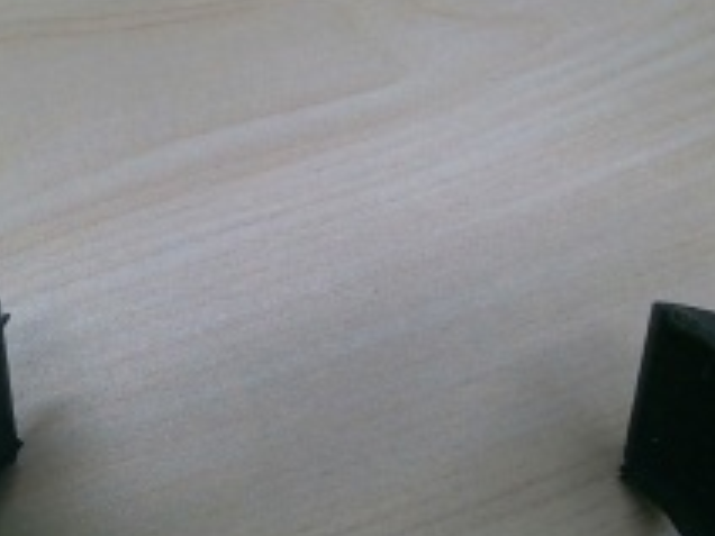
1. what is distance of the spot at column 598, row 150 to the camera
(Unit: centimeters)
13.3
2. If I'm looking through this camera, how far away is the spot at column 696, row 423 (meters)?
0.082
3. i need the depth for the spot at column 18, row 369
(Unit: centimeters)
10.3
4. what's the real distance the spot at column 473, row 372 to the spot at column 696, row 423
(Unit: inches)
1.3
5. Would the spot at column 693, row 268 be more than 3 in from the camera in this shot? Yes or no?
yes
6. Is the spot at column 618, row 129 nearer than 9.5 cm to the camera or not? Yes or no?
no
